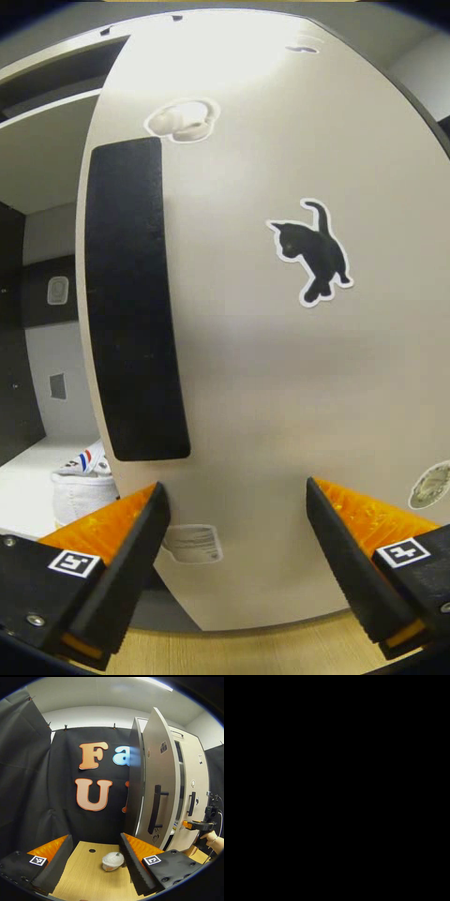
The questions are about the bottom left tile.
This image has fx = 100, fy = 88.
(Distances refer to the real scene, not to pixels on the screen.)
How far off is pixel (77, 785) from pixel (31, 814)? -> 45.7 centimeters
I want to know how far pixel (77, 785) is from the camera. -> 78.9 centimeters
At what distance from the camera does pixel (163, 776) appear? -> 27.5 centimeters
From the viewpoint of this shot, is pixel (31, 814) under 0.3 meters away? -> no
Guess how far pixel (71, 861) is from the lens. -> 50.2 centimeters
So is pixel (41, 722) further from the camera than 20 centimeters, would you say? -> yes
